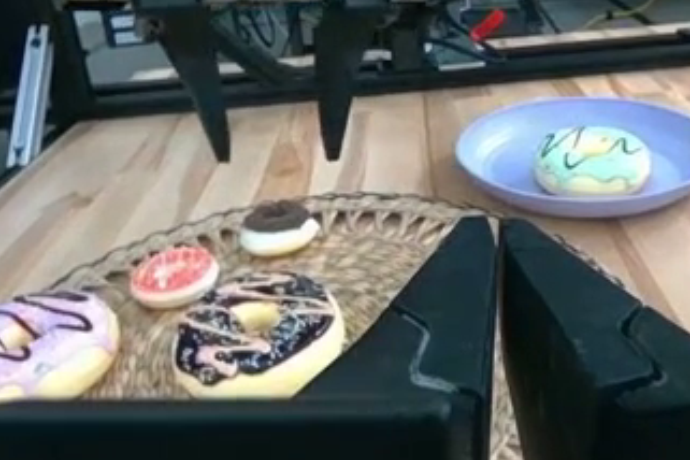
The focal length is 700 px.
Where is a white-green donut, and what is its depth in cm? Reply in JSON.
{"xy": [594, 162], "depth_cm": 48.5}
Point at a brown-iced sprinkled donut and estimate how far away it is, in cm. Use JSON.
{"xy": [278, 233], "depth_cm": 44.0}
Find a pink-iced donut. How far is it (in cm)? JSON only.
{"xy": [35, 347], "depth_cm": 33.2}
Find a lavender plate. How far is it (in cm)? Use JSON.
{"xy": [501, 138], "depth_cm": 58.5}
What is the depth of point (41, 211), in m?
0.55
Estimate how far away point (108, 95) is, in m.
0.78
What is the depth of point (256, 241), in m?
0.44
